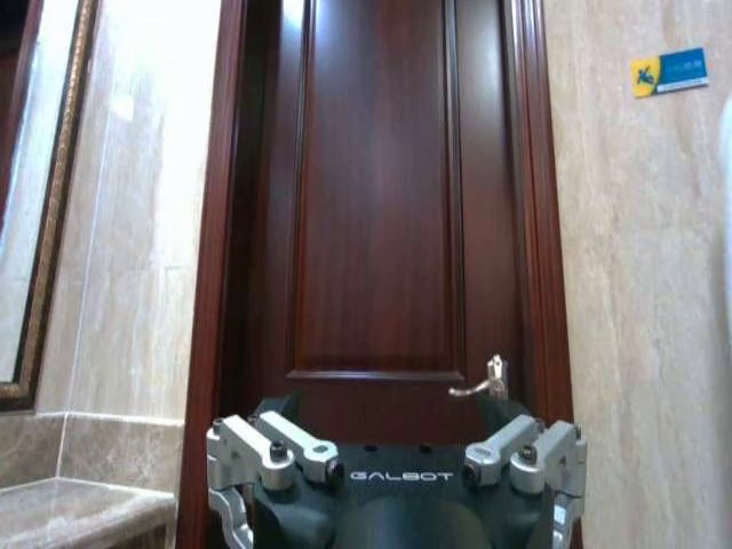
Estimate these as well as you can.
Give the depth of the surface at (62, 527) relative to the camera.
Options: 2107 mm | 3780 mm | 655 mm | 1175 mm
655 mm

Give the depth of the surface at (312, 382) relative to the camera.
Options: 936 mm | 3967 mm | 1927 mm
936 mm

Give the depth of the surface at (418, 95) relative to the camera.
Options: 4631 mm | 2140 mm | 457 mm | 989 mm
989 mm

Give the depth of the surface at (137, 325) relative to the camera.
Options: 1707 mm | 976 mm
976 mm

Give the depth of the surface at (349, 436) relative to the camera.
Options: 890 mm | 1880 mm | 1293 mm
890 mm

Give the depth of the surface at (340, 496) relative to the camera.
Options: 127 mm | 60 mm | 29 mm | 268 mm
127 mm

